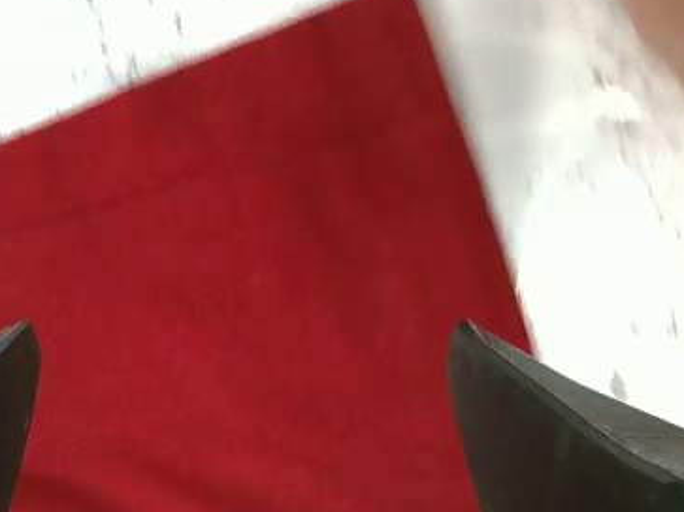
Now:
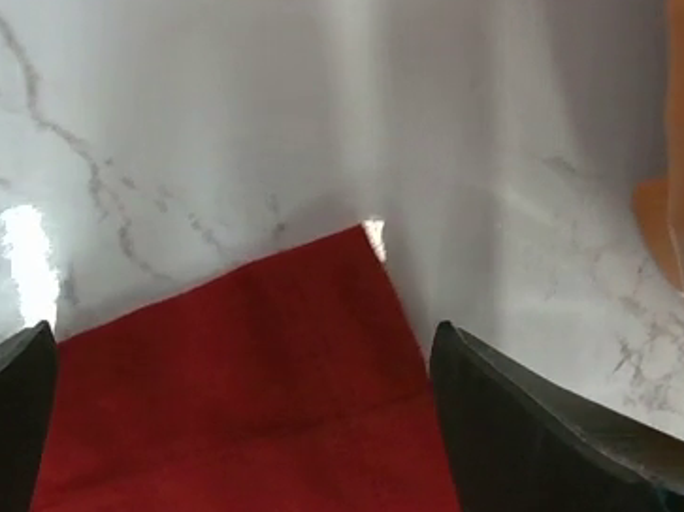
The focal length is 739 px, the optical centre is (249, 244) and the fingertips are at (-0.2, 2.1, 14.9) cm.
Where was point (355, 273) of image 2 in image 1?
[396, 16]
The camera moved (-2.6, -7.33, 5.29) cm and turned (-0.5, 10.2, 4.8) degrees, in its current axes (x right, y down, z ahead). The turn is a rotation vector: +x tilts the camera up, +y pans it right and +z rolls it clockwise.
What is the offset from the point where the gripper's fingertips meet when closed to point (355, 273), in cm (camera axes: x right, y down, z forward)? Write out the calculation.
Same point in image 1: (396, 16)
Lens distortion: small
With the camera's turn undone = (396, 16) rotated by (0.5, -10.2, -4.8) degrees = (243, 7)
Parallax in y = 7 − 273 = -266 px
Pixels from centre = 7 − 244 = -237 px
Depth = (focal length × move down − pixels from centre × move ahead) ÷ parallax = (739 × (-7.33) − (-237) × 5.29) ÷ (-266) = (-5416.87 − (-1253.73)) ÷ (-266) = -4163.14 ÷ (-266) = 15.7 cm
Right of the camera = (x − centre x) × depth ÷ focal length = (355 − 249) × 15.7 ÷ 739 = 2.3 cm
Down from the camera = (y − centre y) × depth ÷ focal length = (273 − 244) × 15.7 ÷ 739 = 0.6 cm
From the fingertips = (right, down, depth) − fingertips = (2.3, 0.6, 15.7) − (-0.2, 2.1, 14.9) = (2.5, -1.5, 0.8) cm
Would closing now pinch that exact spot? no
